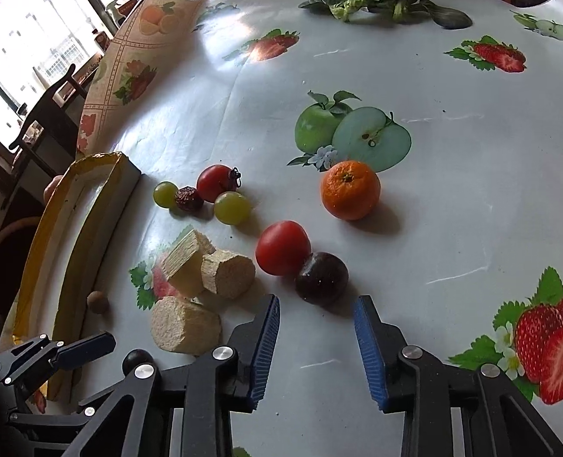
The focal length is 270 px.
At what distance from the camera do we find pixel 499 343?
0.089 metres

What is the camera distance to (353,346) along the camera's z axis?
12.3 cm

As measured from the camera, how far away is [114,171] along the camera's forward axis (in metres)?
0.248

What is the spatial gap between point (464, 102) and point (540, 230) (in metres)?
0.118

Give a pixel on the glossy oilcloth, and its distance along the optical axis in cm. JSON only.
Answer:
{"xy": [461, 216], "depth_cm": 12.9}

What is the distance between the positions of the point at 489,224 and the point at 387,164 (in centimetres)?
7.8

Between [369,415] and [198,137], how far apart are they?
0.270 metres

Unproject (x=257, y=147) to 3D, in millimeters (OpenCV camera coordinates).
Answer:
(-21, -67, 217)

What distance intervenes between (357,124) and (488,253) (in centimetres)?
13.0

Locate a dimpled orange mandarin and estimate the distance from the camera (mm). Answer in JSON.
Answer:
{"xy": [351, 189], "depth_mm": 142}

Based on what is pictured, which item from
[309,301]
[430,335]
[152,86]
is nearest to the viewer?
[430,335]

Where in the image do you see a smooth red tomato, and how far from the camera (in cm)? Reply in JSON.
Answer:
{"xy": [283, 254], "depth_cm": 14.5}

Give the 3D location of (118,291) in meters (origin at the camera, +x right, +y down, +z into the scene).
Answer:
(-0.156, 0.058, 0.215)

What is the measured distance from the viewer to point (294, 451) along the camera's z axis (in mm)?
103

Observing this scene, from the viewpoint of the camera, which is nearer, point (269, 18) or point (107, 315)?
point (107, 315)

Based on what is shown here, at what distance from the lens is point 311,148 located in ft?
0.640

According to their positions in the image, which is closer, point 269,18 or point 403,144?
point 403,144

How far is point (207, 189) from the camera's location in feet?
0.636

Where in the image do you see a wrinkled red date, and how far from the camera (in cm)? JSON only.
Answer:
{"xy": [189, 199], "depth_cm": 20.8}

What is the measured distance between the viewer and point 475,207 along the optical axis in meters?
0.128

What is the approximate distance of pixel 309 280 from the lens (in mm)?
134
